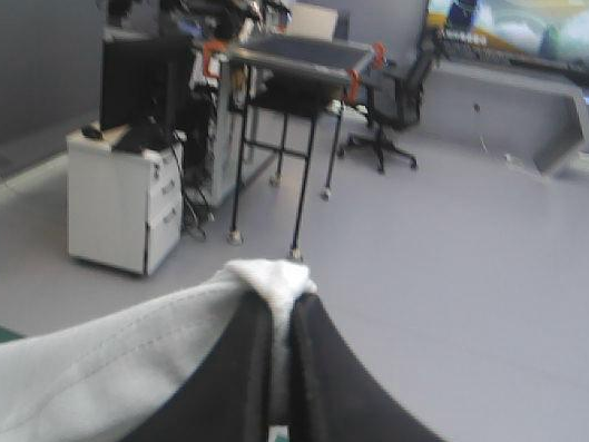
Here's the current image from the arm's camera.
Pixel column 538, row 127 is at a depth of 4.35 meters.
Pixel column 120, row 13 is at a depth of 2.39 meters.
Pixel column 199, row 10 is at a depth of 2.41 meters.
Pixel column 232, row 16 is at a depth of 2.41 meters.
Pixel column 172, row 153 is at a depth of 2.24 meters.
